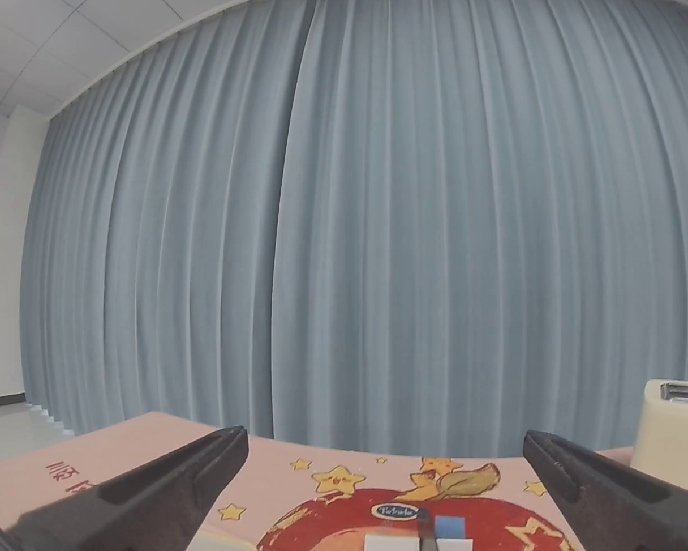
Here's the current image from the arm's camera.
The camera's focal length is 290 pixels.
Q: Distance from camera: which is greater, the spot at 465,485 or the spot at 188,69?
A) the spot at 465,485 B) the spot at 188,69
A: B) the spot at 188,69
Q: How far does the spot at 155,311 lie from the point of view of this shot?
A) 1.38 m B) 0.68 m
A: A) 1.38 m
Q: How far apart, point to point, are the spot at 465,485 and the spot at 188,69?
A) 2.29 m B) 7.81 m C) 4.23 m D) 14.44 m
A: A) 2.29 m
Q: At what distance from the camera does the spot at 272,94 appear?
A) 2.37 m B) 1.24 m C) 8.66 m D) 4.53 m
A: B) 1.24 m
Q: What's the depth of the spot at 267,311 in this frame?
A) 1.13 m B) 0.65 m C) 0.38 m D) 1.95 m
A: A) 1.13 m
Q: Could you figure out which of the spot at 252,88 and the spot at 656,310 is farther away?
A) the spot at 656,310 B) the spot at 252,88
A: B) the spot at 252,88
